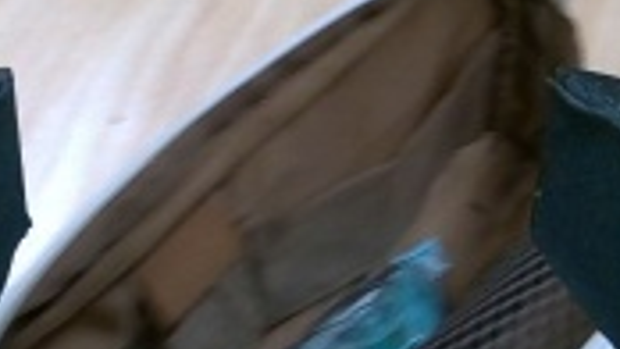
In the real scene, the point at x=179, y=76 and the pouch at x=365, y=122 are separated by 118 mm, point to point.
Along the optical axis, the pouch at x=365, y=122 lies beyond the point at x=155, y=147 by 52 mm.
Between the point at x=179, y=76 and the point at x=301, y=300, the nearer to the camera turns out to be the point at x=301, y=300.
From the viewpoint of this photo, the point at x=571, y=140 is 102 mm away.
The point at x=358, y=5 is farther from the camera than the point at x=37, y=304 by 42 mm.
